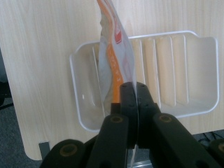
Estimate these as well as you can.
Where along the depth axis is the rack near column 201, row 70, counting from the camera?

It's roughly 27.2 cm from the lens.

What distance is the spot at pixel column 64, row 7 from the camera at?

Estimated at 29.8 cm.

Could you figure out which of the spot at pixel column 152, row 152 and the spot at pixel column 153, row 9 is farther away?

It would be the spot at pixel column 153, row 9.

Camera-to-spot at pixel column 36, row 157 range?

I'd estimate 33.8 cm.

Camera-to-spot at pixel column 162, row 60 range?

Roughly 28.8 cm.

